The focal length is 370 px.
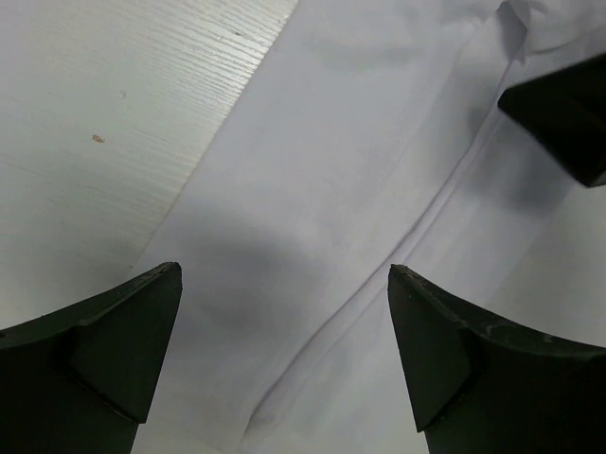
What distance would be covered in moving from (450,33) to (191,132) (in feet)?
0.582

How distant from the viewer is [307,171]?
0.241 m

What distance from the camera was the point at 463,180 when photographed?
26.4cm

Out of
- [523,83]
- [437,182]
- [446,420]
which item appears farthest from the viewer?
[437,182]

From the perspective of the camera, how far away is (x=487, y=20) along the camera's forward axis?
0.241 metres

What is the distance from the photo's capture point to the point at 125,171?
22.0 cm

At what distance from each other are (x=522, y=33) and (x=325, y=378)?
0.279 meters

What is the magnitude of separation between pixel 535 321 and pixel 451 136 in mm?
176

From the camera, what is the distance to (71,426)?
0.080 metres

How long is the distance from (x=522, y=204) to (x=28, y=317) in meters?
0.348

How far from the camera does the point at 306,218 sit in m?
0.248

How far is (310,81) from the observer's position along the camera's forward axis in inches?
9.00

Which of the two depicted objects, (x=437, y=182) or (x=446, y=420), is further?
(x=437, y=182)

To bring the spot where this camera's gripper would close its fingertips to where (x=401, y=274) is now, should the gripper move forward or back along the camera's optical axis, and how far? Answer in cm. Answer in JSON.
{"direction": "back", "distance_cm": 1.9}

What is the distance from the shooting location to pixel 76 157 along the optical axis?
0.700 ft

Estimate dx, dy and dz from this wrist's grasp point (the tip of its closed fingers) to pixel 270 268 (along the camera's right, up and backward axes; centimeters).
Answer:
(-1.2, -0.9, -10.2)

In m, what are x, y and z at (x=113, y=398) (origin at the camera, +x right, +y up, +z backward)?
(-0.048, -0.044, -0.097)

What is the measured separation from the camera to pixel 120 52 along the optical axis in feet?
0.674

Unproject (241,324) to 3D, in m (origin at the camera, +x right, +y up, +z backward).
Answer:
(-0.037, -0.065, -0.257)

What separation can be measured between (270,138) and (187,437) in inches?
8.69

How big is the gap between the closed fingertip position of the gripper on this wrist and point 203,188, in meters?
0.106

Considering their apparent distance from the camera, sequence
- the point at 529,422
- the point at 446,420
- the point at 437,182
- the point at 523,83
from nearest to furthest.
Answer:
the point at 529,422
the point at 446,420
the point at 523,83
the point at 437,182

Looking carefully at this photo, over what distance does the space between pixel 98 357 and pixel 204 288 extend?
15.7cm

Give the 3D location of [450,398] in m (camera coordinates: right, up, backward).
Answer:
(0.037, -0.040, -0.088)

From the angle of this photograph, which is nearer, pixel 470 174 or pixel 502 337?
pixel 502 337

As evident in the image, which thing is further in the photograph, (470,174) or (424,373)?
(470,174)

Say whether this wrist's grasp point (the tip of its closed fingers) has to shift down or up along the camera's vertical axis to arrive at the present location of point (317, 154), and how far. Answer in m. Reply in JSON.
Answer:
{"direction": "up", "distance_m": 0.066}
